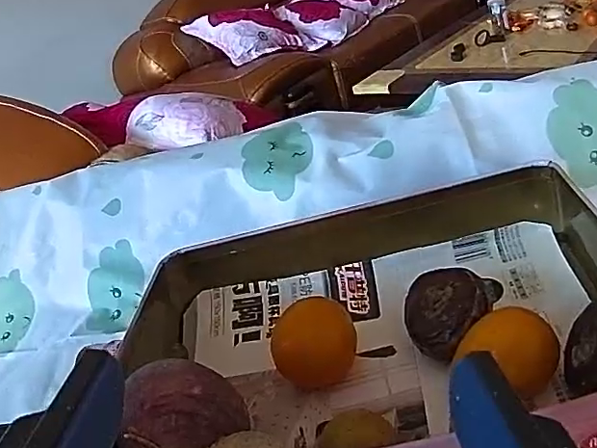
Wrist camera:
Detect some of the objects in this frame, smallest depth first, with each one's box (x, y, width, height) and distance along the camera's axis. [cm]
- orange fruit: [454, 305, 107, 94], 18.9 cm
- dark purple fruit: [403, 268, 89, 95], 22.8 cm
- orange fruit: [270, 297, 87, 93], 23.3 cm
- pink floral pillow: [125, 92, 151, 58], 142.7 cm
- pink floral pillow: [182, 8, 126, 58], 242.2 cm

